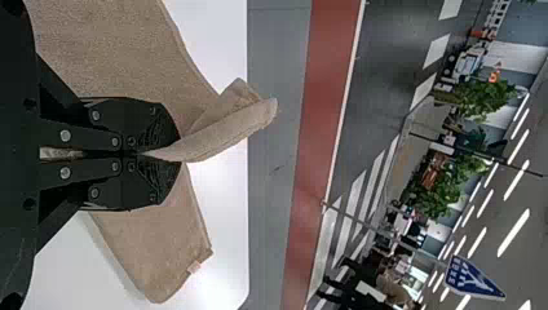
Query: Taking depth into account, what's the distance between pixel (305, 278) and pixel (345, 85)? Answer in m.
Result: 3.115m.
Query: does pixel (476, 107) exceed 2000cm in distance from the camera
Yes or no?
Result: No.
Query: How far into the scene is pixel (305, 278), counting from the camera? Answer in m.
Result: 4.465m.
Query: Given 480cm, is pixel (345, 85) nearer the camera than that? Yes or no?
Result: Yes.
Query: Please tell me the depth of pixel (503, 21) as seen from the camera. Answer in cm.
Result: 1075.6cm.
